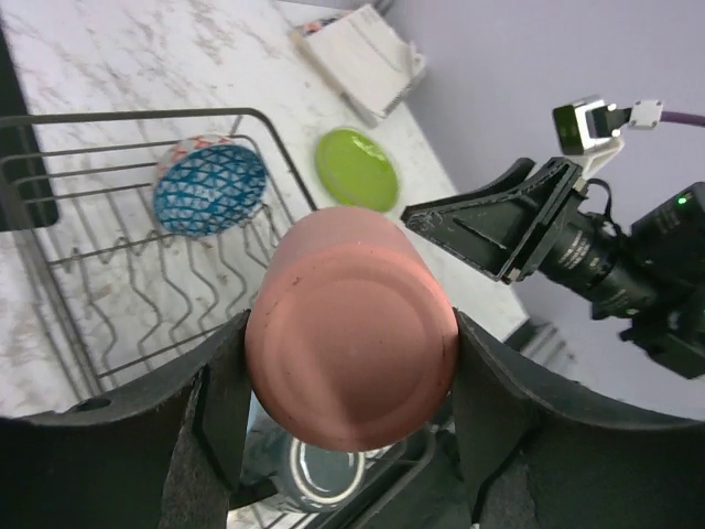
If you measured from the camera, would the spot at pixel 220,389 or the spot at pixel 557,484 be closer?
1. the spot at pixel 220,389 2. the spot at pixel 557,484
2.
If you measured from the camera, would the spot at pixel 664,274 or the spot at pixel 391,42 be closer?
1. the spot at pixel 664,274 2. the spot at pixel 391,42
1.
If you measured from the camera, would the spot at pixel 150,509 or the spot at pixel 381,493 be closer?
1. the spot at pixel 381,493 2. the spot at pixel 150,509
2.
